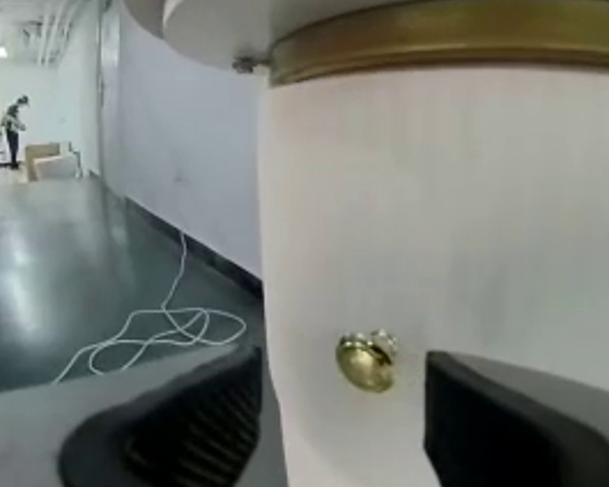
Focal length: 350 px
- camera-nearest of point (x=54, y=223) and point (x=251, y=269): point (x=251, y=269)
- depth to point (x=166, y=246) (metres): 1.84
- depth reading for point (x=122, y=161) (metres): 2.53
